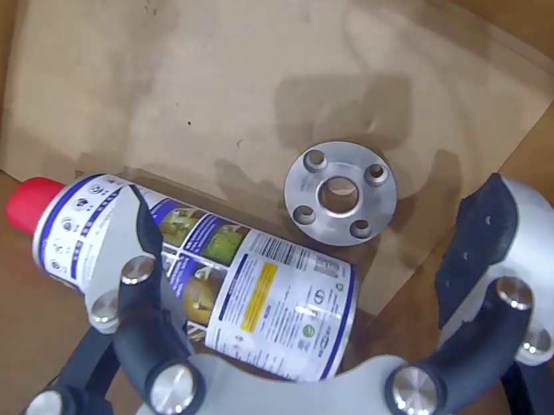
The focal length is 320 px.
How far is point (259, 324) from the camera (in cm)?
14.0
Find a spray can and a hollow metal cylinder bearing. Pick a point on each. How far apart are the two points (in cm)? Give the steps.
Spray can: at (267, 301), depth ≈ 14.1 cm
Hollow metal cylinder bearing: at (338, 187), depth ≈ 16.0 cm
Gap in the image plane ≈ 6.0 cm
Depth gap = 16.0 − 14.1 = 1.9 cm
Distance = √(gap in the image plane² + depth gap²) = √(6.0² + 1.9²) = 6.3 cm
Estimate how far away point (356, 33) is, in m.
0.15
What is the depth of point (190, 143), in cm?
18.8
